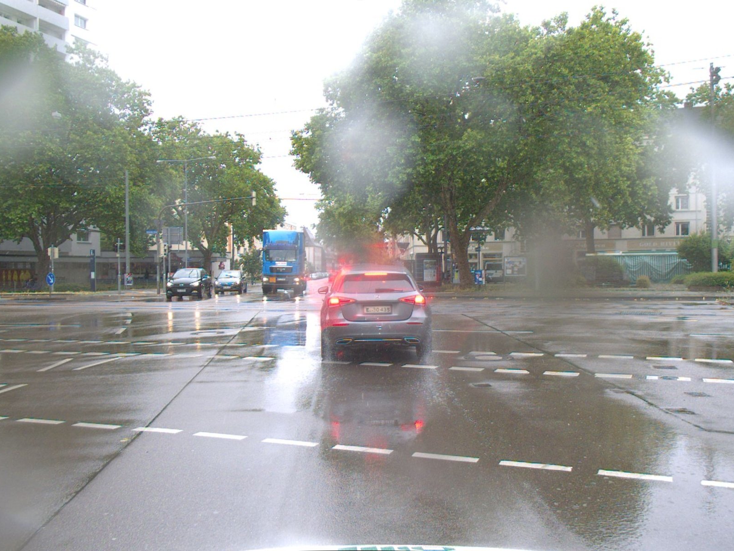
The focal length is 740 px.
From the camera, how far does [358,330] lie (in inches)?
434

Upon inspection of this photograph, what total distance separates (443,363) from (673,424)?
4.34 m

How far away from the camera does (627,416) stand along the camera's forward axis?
7387 mm

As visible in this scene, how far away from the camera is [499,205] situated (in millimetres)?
54682

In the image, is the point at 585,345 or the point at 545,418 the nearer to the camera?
the point at 545,418

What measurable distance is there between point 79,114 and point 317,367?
5790 cm

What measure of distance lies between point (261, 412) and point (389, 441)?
374cm

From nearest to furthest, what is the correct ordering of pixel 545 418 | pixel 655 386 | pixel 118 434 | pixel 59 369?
pixel 118 434
pixel 545 418
pixel 655 386
pixel 59 369

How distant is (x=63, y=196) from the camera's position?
61.1m

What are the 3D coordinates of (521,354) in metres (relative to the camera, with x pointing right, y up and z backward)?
(2.52, -1.23, -12.14)

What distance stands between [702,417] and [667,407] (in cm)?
46

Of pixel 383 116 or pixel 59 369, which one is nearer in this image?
pixel 59 369

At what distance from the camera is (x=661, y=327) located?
51.5ft

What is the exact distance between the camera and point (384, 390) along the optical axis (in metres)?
9.11

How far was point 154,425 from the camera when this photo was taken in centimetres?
705

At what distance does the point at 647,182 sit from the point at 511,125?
2877cm

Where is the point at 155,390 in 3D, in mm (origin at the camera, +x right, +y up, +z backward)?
(-2605, -1350, -9110)

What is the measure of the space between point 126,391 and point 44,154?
180 ft

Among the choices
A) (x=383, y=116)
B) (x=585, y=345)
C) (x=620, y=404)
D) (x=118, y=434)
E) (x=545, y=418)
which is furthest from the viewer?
(x=383, y=116)

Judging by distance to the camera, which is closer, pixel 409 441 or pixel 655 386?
pixel 655 386

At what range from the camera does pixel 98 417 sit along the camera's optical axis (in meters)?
7.51

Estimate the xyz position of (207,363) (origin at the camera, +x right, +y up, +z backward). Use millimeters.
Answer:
(-2479, -1309, -11474)

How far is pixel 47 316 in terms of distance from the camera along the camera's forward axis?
3627 cm
